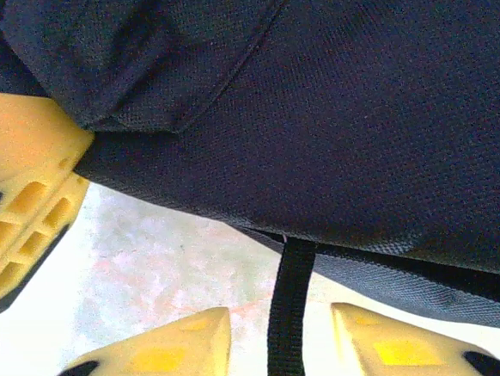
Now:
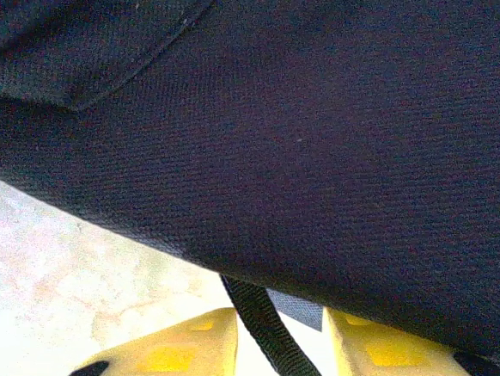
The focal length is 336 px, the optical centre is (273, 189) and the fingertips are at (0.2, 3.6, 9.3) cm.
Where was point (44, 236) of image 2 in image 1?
[156, 260]
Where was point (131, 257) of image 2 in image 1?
[228, 268]
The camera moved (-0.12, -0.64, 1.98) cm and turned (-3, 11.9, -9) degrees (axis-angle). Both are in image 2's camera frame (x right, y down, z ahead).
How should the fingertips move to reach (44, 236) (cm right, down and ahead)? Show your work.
Same point in image 1: (156, 260)
Lens distortion: small, but the shift is too small to rely on once the turn is undone
Estimated depth ~ 18.1 cm
Right of the camera ~ -12.5 cm
Down from the camera ~ 2.5 cm
From the fingertips = (right, down, depth) - fingertips = (-12.5, 2.5, 18.1) - (0.2, 3.6, 9.3) = (-12.7, -1.1, 8.8) cm
Between the fingers? no
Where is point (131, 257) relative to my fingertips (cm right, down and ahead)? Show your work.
Same point in image 1: (228, 268)
Lens distortion: small
With the camera's turn undone = (228, 268) rotated by (3, -11.9, 9) degrees = (144, 239)
Parallax in y = 239 - 257 = -18 px
Pixels from centre = 239 - 189 = 50 px
Depth = (focal length * move down - pixels from centre * move ahead) / parallax = (336 * (-0.64) - 50 * 1.98) / (-18) = (-215.04 - 99) / (-18) = -314.04 / (-18) = 17.4 cm
Right of the camera = (x - centre x) * depth / focal length = (131 - 273) * 17.4 / 336 = -7.4 cm
Down from the camera = (y - centre y) * depth / focal length = (257 - 189) * 17.4 / 336 = 3.5 cm
From the fingertips = (right, down, depth) - fingertips = (-7.4, 3.5, 17.4) - (0.2, 3.6, 9.3) = (-7.6, -0.1, 8.1) cm
Between the fingers? no
